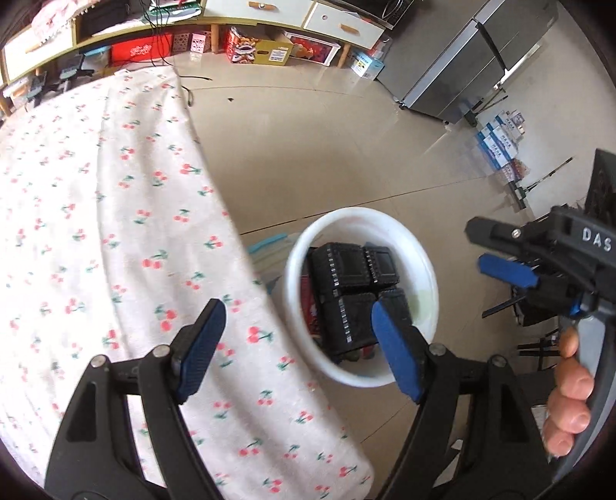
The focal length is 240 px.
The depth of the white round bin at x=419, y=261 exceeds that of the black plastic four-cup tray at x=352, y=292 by 0.043 m.
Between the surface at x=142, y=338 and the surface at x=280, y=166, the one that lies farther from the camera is the surface at x=280, y=166.
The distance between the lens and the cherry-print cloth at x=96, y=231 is 0.134 m.
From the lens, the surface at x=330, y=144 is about 0.772 m away.
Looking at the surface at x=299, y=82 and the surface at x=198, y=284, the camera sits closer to the surface at x=198, y=284.
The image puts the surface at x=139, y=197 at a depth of 0.159 m.
